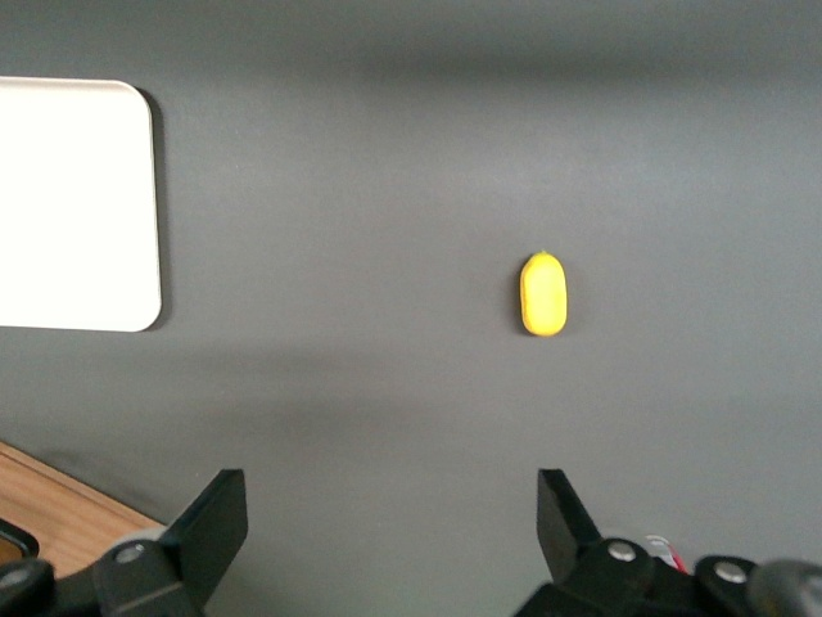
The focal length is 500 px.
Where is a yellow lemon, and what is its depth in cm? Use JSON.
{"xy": [542, 295], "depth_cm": 48.2}
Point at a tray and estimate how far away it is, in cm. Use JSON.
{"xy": [78, 205], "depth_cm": 53.5}
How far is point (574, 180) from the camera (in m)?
0.51
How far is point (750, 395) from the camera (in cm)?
54.8
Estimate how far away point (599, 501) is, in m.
0.58
